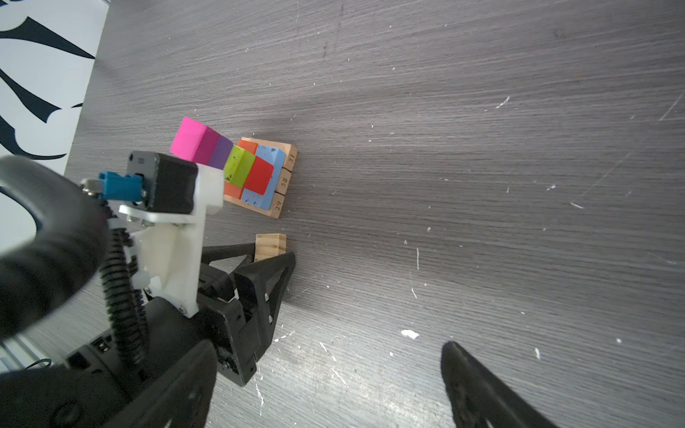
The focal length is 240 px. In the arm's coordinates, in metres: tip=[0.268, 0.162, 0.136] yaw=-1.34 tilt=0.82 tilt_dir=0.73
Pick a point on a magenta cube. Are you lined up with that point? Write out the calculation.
Magenta cube: at (193, 146)
Spot straight below the gripper: (392, 310)
Gap right in the picture ~ -0.118 m
Gap up in the picture ~ 0.117 m
Picture right, in the arm's axes = (cos(yaw), sin(yaw)) = (cos(-1.34), sin(-1.34)) = (0.229, -0.973)
Picture up, in the arm's axes = (-sin(yaw), cos(yaw)) = (0.973, 0.229)
Move = gap right * picture right + gap up * picture up = -0.118 * (0.229, -0.973) + 0.117 * (0.973, 0.229) = (0.087, 0.142) m
Target = tip + move = (0.268, 0.162) + (0.087, 0.142) = (0.355, 0.304) m
Length of the move = sqrt(0.087**2 + 0.142**2) = 0.167 m
Lined up (within 0.02 m)? 0.167 >= 0.02, so no
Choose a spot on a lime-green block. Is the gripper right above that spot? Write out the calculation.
Lime-green block: at (241, 159)
Spot straight below the gripper: (392, 310)
Gap right in the picture ~ -0.103 m
Gap up in the picture ~ 0.118 m
Picture right, in the arm's axes = (cos(yaw), sin(yaw)) = (cos(-1.34), sin(-1.34)) = (0.229, -0.973)
Picture up, in the arm's axes = (-sin(yaw), cos(yaw)) = (0.973, 0.229)
Move = gap right * picture right + gap up * picture up = -0.103 * (0.229, -0.973) + 0.118 * (0.973, 0.229) = (0.091, 0.127) m
Target = tip + move = (0.268, 0.162) + (0.091, 0.127) = (0.359, 0.289) m
Length of the move = sqrt(0.091**2 + 0.127**2) = 0.156 m
Lined up (within 0.02 m)? 0.156 >= 0.02, so no
